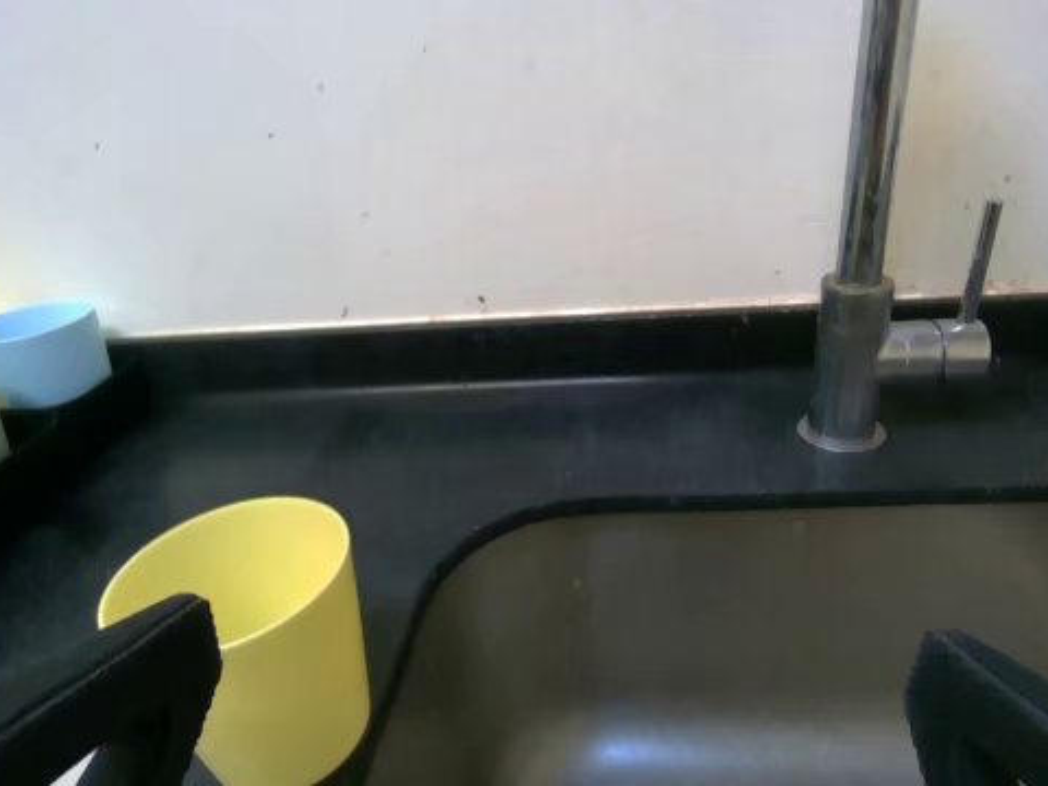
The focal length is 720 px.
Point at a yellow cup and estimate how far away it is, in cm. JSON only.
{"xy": [256, 555], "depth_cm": 26.9}
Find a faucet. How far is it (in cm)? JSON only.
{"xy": [874, 350], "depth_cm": 38.4}
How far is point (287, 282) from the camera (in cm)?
50.2
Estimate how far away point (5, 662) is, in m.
0.318
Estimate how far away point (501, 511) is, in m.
0.384
